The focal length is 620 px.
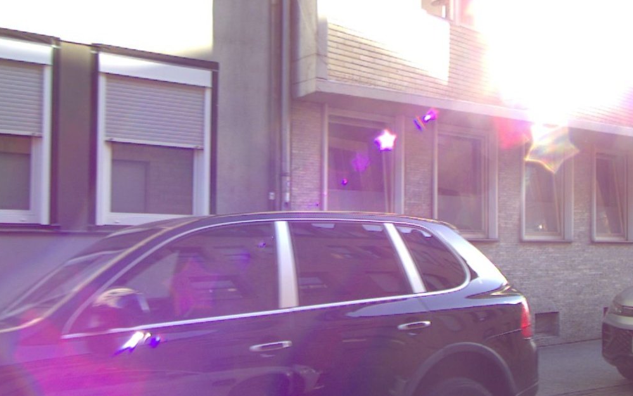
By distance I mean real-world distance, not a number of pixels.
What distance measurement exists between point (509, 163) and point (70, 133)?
6.20 meters

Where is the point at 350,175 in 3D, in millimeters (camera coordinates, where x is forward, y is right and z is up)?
(12259, 651, 411)

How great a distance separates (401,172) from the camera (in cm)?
800

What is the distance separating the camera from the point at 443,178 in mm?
10146

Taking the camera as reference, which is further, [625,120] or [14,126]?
[625,120]

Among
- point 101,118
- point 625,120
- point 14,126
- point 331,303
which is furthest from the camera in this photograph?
point 625,120

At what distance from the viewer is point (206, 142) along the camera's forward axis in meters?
6.51

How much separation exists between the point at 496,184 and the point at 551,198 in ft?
5.41

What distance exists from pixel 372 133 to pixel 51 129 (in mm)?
4209

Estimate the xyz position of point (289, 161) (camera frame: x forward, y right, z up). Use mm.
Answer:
(6993, -309, 384)

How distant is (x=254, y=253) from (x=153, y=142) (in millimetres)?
3446

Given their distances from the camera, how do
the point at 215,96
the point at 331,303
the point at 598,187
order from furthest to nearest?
the point at 598,187
the point at 215,96
the point at 331,303

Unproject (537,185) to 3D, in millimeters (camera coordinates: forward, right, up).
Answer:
(12725, 4391, 217)

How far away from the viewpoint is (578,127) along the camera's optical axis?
933 centimetres

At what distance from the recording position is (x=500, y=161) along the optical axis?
915 cm

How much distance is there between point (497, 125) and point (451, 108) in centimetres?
141

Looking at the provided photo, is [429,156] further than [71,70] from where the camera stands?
Yes

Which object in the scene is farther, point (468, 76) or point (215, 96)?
point (468, 76)

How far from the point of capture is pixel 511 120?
28.9 feet

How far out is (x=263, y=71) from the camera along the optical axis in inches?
272

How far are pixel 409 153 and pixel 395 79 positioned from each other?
94cm

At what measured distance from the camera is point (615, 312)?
693 centimetres

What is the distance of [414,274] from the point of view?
372 centimetres
